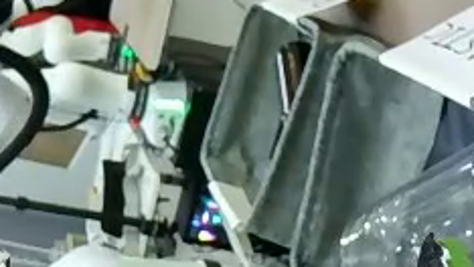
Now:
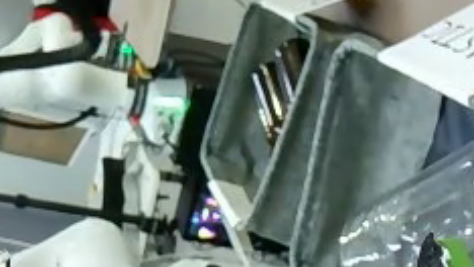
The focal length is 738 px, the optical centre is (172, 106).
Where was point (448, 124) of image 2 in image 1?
[449, 126]
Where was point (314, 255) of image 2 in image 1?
[315, 257]
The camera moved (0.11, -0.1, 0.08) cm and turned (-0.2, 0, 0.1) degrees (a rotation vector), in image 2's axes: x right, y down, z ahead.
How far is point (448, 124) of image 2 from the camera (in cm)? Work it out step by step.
Same point in image 1: (449, 126)
Lens distortion: too large to triangulate
Estimated depth ~ 54.6 cm
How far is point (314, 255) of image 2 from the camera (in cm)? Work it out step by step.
Same point in image 1: (315, 257)
Lens distortion: small
With the camera's turn undone = (315, 257) rotated by (0.2, 0, -0.1) degrees = (315, 254)
Shift in x = 315 - 314 = 1 px, too small to triangulate
Estimated depth ~ 62.0 cm
